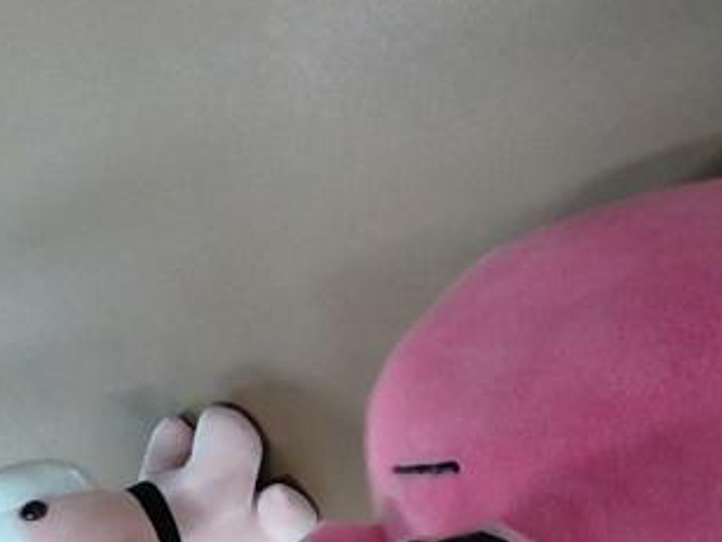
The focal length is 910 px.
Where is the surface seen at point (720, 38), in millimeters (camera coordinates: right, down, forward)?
(117, -76, 286)

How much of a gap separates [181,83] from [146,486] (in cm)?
21.2

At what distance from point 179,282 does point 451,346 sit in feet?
0.990

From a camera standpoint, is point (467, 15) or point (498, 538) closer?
point (498, 538)

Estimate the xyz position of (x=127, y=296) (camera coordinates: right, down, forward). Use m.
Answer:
(-0.132, 0.015, 0.542)

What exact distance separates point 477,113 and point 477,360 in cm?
15.5

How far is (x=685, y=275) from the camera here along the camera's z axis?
22.2 cm

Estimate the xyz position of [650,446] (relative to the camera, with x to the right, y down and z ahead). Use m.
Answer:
(0.061, 0.037, 0.185)

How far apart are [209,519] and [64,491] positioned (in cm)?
7.5

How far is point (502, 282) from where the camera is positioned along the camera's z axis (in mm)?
250

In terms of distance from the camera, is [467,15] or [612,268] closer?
[612,268]

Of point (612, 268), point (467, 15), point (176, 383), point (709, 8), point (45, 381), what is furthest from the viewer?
point (45, 381)

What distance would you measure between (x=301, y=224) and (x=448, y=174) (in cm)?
9.0

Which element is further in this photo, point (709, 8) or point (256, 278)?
point (256, 278)

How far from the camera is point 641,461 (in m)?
0.183

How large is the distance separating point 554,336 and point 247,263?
27.2 centimetres

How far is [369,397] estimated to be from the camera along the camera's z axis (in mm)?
460

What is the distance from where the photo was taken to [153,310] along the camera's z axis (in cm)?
53.3

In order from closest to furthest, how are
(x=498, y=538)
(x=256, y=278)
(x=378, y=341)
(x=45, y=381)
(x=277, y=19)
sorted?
(x=498, y=538) < (x=277, y=19) < (x=378, y=341) < (x=256, y=278) < (x=45, y=381)

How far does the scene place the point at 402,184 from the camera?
39.0 cm

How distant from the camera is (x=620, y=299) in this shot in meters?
0.223

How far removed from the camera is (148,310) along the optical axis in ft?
1.758

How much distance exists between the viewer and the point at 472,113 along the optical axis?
13.95 inches
